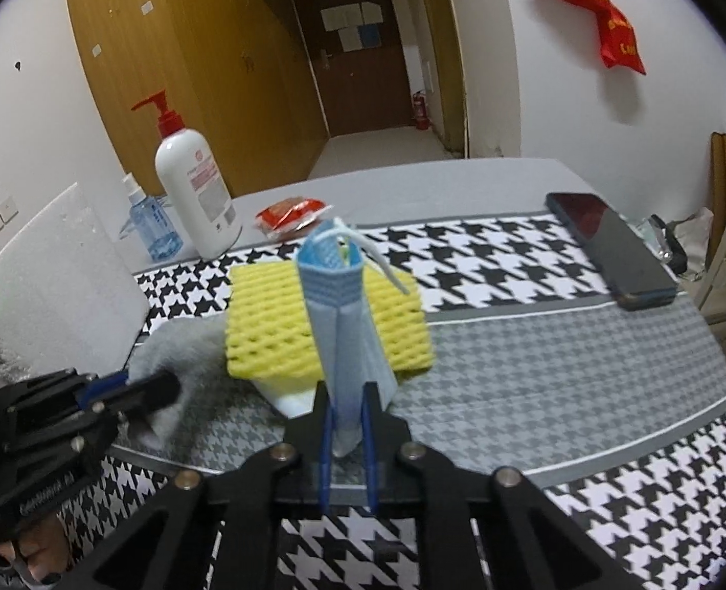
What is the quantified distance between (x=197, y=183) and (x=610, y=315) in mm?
384

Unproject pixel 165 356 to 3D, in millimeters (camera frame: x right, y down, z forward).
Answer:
(-103, 32, 139)

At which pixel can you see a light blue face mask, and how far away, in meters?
(340, 320), 0.087 meters

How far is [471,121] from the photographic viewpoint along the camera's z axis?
161.1 cm

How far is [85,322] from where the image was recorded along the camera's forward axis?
0.606ft

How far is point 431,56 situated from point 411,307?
2930mm

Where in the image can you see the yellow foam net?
(284,330)

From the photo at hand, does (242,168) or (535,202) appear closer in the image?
(535,202)

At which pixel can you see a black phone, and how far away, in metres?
(611, 248), 0.208 metres

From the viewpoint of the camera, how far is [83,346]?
178mm

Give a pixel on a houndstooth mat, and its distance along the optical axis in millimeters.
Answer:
[575, 371], 155 millimeters

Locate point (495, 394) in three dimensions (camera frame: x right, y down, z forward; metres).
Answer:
(0.075, 0.054, 0.158)

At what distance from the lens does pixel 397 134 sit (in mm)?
3110

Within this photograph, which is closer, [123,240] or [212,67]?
[123,240]

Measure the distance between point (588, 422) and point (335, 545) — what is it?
0.148m

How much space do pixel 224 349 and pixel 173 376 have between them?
0.033m

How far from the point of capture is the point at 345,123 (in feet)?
11.020

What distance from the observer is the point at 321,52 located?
8.979 ft

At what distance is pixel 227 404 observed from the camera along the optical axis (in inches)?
7.19

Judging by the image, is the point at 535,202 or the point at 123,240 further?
the point at 123,240

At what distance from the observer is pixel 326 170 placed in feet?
8.497

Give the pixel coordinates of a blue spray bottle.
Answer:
(154, 228)
